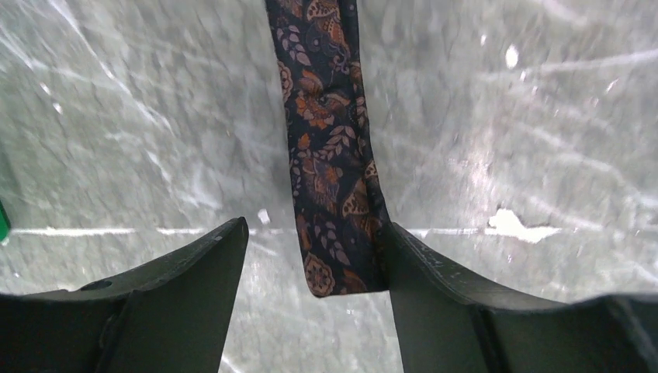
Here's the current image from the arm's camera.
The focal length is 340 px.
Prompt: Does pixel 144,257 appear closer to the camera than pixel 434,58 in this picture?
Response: No

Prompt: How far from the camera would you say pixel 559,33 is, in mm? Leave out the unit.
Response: 147

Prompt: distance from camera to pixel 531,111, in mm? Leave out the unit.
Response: 156

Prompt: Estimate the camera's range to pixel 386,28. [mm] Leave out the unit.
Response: 152

